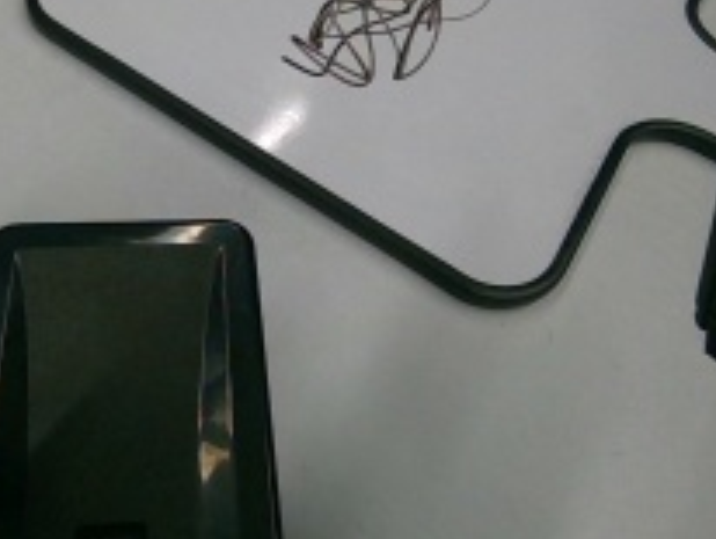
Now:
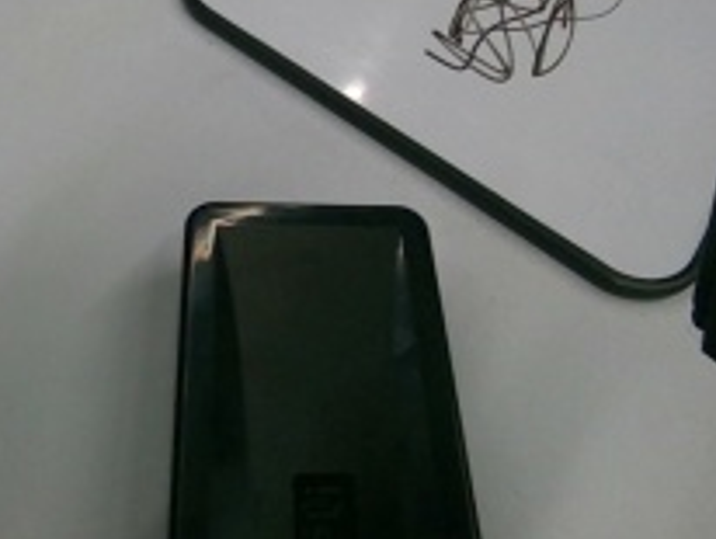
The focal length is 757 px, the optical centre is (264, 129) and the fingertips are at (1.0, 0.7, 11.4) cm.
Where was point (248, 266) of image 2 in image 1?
[45, 293]
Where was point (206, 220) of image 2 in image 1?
[4, 245]
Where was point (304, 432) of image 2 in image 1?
[92, 478]
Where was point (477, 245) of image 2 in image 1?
[330, 258]
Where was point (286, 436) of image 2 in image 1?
[72, 483]
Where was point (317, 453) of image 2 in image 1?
[105, 500]
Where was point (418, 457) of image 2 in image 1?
[221, 500]
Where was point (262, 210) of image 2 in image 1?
[66, 231]
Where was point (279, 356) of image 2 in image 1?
[71, 393]
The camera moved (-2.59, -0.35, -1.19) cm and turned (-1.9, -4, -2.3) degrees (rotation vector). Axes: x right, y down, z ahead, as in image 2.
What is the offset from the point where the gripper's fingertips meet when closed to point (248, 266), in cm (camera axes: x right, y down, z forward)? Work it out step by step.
In image 1: (45, 293)
Lens distortion: small
Without the rotation = (45, 293) rotated by (1.9, 4, 2.3) degrees = (97, 257)
Shift in x = 97 − 248 = -151 px
Pixels from centre = 97 − 264 = -167 px
Depth = (focal length × move right − pixels from centre × move ahead) / shift = (757 × (-2.59) − (-167) × (-1.19)) / (-151) = (-1960.63 − 198.73) / (-151) = -2159.36 / (-151) = 14.3 cm
Right of the camera = (x − centre x) × depth / focal length = (248 − 264) × 14.3 / 757 = -0.3 cm
Down from the camera = (y − centre y) × depth / focal length = (266 − 129) × 14.3 / 757 = 2.6 cm
Offset = (right, down, depth) − fingertips = (-0.3, 2.6, 14.3) − (1.0, 0.7, 11.4) = (-1.3, 1.9, 2.9) cm
Would closing now pinch that exact spot? no
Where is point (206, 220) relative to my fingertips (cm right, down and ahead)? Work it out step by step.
In image 1: (4, 245)
Lens distortion: small
Without the rotation = (4, 245) rotated by (1.9, 4, 2.3) degrees = (59, 208)
Shift in x = 59 − 206 = -147 px
Pixels from centre = 59 − 264 = -205 px
Depth = (focal length × move right − pixels from centre × move ahead) / shift = (757 × (-2.59) − (-205) × (-1.19)) / (-147) = (-1960.63 − 243.95) / (-147) = -2204.58 / (-147) = 15.0 cm
Right of the camera = (x − centre x) × depth / focal length = (206 − 264) × 15.0 / 757 = -1.1 cm
Down from the camera = (y − centre y) × depth / focal length = (220 − 129) × 15.0 / 757 = 1.8 cm
Offset = (right, down, depth) − fingertips = (-1.1, 1.8, 15.0) − (1.0, 0.7, 11.4) = (-2.1, 1.1, 3.6) cm
Would closing now pinch that exact spot? no
